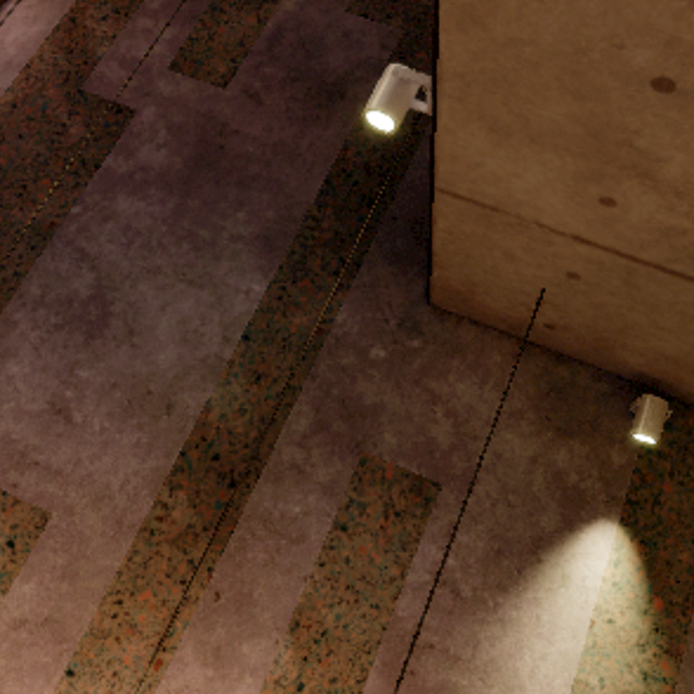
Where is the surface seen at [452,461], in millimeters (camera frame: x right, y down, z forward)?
(634, 648, 4512)

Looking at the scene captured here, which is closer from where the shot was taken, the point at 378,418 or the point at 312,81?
the point at 378,418

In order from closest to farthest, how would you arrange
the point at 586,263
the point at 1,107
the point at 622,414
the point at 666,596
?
the point at 586,263, the point at 666,596, the point at 622,414, the point at 1,107

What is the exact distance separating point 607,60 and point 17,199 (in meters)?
4.39

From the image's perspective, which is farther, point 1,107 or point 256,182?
point 1,107

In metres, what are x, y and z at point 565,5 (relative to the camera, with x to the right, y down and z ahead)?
(0.63, -0.99, 2.04)

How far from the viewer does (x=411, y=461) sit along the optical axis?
14.9 ft

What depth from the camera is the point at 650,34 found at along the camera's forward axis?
200 cm

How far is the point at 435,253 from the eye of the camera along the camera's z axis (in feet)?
13.3

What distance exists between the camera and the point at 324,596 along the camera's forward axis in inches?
172

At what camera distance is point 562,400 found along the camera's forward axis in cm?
455

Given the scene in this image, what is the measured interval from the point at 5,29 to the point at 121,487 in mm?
3688

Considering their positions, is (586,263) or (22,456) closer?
(586,263)

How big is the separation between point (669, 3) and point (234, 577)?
145 inches

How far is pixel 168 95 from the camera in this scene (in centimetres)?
549

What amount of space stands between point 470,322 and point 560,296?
960 millimetres

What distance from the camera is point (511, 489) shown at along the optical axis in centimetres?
443

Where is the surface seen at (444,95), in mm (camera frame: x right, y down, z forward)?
(368, -940, 2692)

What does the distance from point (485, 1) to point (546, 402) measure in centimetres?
288

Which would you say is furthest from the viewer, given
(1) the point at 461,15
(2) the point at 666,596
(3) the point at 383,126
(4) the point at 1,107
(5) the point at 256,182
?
(4) the point at 1,107

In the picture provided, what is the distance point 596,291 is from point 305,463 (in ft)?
6.51

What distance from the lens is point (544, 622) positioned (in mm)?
4214

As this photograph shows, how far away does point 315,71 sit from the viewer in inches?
214
